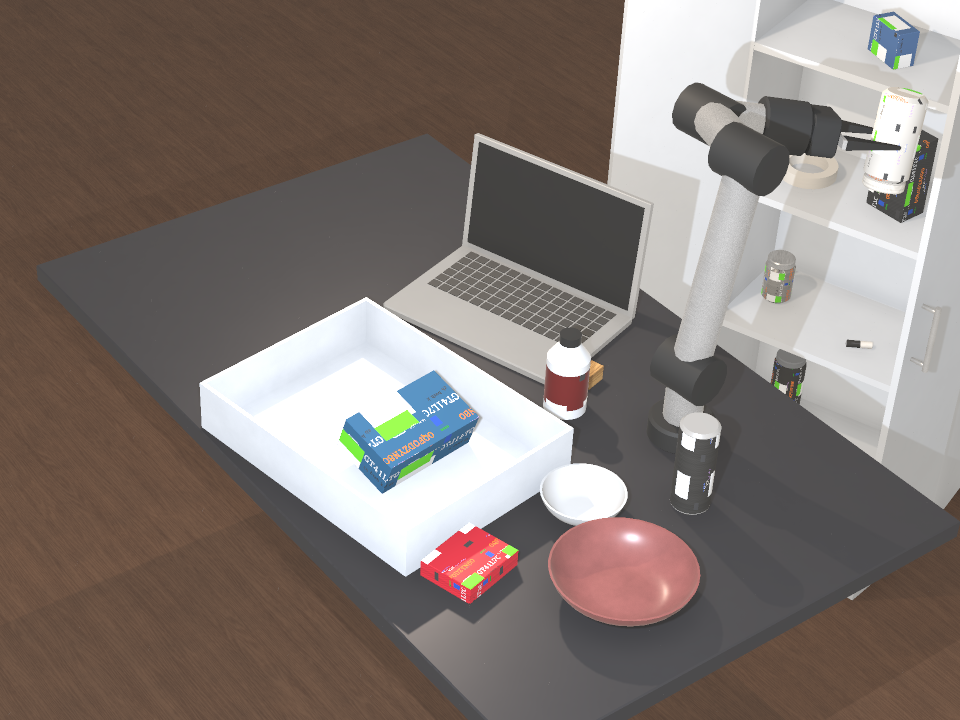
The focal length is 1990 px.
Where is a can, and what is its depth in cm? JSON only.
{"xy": [695, 463], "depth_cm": 252.4}
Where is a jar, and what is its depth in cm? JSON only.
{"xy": [899, 131], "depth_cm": 269.8}
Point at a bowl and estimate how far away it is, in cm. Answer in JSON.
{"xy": [623, 571], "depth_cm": 248.2}
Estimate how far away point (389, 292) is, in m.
2.956
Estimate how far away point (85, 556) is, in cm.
379.1
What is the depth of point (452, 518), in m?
2.480
